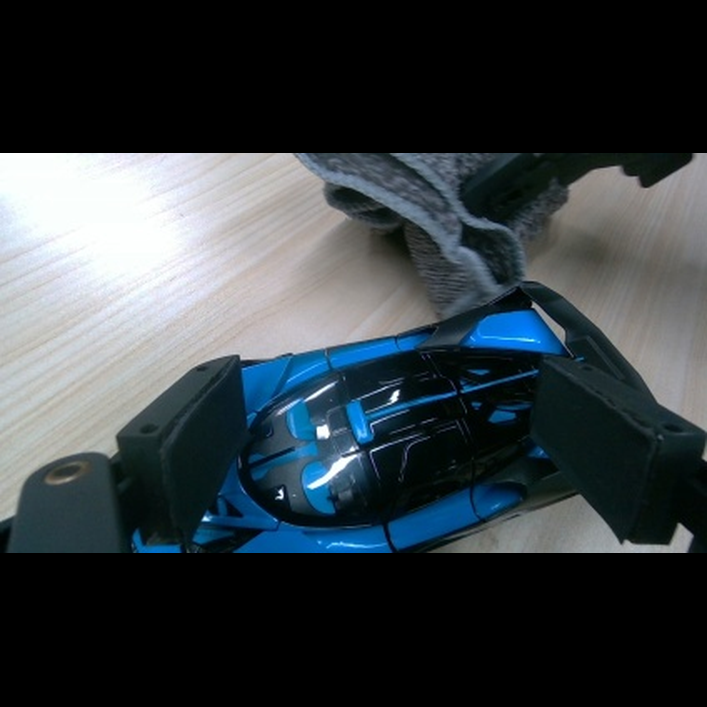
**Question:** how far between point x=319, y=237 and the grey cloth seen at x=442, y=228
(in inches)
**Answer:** About 2.8 inches.

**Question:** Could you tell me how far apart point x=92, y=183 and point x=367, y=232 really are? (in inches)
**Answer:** About 5.9 inches.

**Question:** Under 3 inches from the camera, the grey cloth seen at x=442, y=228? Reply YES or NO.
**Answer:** NO.

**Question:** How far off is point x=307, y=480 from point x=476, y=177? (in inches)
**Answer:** About 5.4 inches.

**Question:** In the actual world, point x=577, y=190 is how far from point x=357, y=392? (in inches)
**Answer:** About 9.3 inches.

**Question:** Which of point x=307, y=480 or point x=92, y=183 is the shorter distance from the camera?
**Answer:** Point x=307, y=480.

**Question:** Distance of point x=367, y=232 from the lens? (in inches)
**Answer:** About 7.5 inches.

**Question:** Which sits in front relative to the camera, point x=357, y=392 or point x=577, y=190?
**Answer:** Point x=357, y=392.

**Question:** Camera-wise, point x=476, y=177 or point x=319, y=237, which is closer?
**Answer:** Point x=476, y=177.

